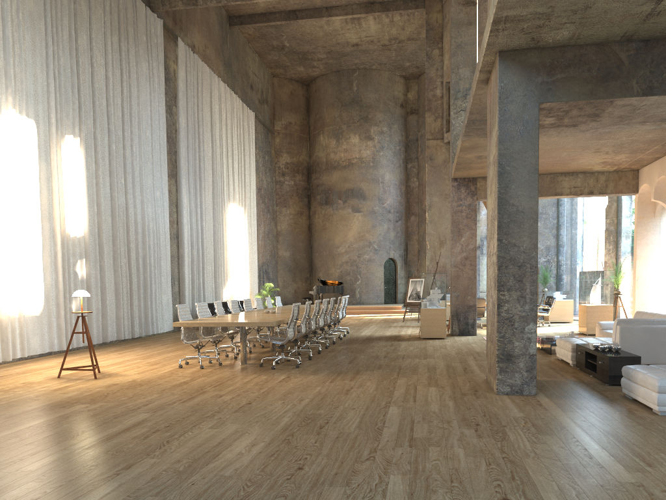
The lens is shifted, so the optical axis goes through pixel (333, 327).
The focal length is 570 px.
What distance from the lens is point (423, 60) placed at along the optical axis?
26293mm

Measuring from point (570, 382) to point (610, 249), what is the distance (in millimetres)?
11954

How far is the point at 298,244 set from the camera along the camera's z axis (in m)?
29.3

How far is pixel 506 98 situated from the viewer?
636 centimetres

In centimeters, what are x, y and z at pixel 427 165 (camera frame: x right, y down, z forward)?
(343, -586, 2074)

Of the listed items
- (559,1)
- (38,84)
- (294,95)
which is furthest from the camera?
(294,95)

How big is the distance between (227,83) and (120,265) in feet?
36.4

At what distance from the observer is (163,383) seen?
7793 millimetres

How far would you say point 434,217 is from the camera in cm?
2084

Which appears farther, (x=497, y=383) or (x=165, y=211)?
(x=165, y=211)

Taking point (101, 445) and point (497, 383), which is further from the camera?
point (497, 383)

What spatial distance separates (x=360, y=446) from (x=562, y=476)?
1.52m

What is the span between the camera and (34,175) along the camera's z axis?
10.6m

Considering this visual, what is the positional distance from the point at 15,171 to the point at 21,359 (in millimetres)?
3368

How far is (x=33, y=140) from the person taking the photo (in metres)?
10.6

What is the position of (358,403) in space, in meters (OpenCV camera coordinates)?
(0.27, 0.83, 6.26)

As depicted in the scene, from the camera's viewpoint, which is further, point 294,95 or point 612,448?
point 294,95

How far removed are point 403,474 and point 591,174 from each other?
12.0 metres

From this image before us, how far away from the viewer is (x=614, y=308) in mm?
17495

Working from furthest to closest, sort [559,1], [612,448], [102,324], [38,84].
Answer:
[102,324]
[38,84]
[559,1]
[612,448]

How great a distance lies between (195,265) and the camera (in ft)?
58.7

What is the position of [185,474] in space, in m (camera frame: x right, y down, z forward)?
(-1.02, 1.02, 3.96)

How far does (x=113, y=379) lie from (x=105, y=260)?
5.56 meters
